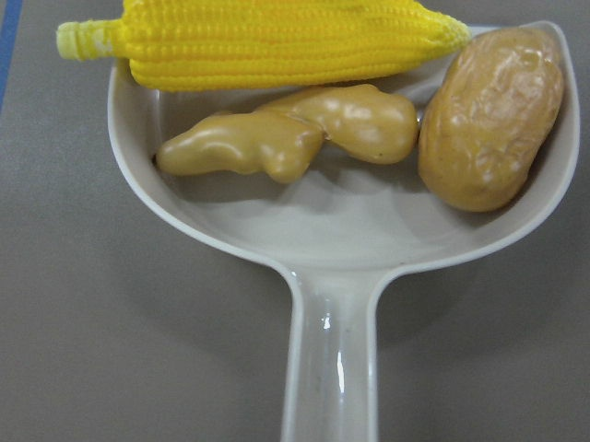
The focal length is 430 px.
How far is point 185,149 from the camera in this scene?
214 mm

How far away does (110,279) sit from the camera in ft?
0.75

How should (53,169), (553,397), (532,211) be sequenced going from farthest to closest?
(53,169), (553,397), (532,211)

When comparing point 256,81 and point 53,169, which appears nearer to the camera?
point 256,81

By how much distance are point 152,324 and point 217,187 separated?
8.0 centimetres

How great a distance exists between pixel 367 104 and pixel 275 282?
10.3 centimetres

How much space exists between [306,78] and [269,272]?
0.335ft

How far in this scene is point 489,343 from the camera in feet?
0.72

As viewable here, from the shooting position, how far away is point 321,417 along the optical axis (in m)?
0.17

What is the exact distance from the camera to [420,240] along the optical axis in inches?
8.97

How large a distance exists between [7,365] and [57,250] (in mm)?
62

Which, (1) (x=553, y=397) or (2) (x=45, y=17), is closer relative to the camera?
(1) (x=553, y=397)

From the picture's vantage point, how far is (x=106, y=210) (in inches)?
9.35

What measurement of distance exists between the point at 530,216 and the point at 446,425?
0.356ft

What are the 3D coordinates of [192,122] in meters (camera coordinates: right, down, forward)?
(-0.059, -0.058, 0.243)

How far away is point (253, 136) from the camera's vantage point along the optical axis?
211mm

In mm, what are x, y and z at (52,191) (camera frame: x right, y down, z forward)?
(-137, -18, 240)

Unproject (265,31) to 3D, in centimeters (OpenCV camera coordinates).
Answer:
(-1.4, -9.1, 20.2)

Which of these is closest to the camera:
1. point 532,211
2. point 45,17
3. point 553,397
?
point 532,211

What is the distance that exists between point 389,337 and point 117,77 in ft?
0.61

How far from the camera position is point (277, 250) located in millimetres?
227

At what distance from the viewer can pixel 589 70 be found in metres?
0.26

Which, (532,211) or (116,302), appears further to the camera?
(116,302)
